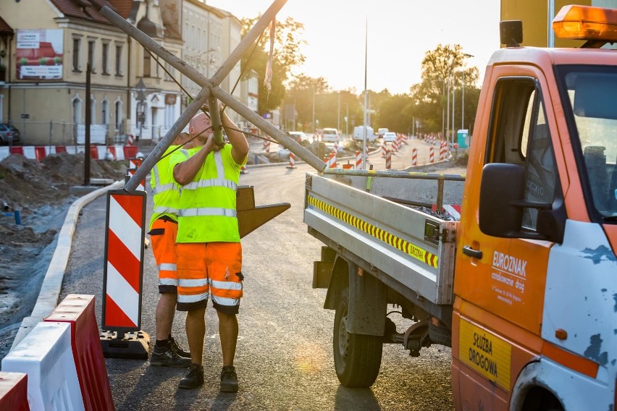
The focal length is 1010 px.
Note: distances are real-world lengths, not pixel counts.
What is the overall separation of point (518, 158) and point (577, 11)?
28.0 inches

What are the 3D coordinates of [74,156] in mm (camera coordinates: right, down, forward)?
(-8384, -1755, 36281)

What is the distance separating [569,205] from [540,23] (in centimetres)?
796

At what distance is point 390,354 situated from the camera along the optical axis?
8266 millimetres

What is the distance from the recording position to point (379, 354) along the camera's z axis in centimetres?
682

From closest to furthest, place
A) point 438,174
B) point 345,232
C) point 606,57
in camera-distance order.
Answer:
point 606,57 < point 345,232 < point 438,174

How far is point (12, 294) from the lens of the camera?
11.6m

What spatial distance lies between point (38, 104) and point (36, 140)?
7.61m

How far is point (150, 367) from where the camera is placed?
772cm

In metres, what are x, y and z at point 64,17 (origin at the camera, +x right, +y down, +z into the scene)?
(-16.67, -12.82, 68.94)

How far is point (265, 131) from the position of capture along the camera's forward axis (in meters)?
6.59

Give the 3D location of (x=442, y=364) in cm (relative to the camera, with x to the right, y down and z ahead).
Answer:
(104, 123, 784)

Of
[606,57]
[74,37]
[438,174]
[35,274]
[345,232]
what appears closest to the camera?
[606,57]

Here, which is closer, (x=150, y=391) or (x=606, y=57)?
(x=606, y=57)

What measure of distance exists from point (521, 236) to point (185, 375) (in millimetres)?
4146

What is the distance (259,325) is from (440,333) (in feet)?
14.1

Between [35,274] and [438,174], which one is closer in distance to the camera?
[438,174]

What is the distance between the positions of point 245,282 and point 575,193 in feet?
27.8

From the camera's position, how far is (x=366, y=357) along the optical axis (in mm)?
6820

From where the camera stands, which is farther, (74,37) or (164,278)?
(74,37)

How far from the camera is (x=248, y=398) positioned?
6.76 m

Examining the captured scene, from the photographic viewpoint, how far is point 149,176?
118 feet

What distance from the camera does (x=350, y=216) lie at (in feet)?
22.0
